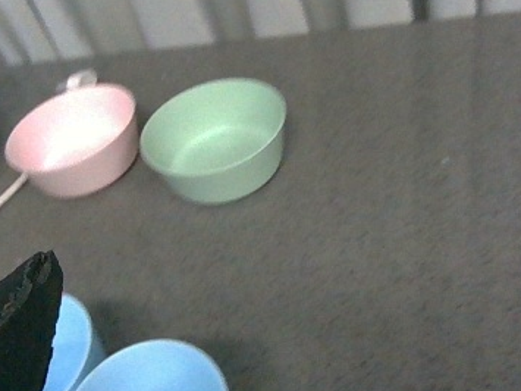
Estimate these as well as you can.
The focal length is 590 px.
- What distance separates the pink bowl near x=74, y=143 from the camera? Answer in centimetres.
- Around 55.2 cm
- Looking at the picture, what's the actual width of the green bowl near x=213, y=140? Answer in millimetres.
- Around 115 mm
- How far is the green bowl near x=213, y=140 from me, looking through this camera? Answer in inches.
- Around 20.1 in
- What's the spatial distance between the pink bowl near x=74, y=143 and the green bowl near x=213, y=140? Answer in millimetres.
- Around 140 mm
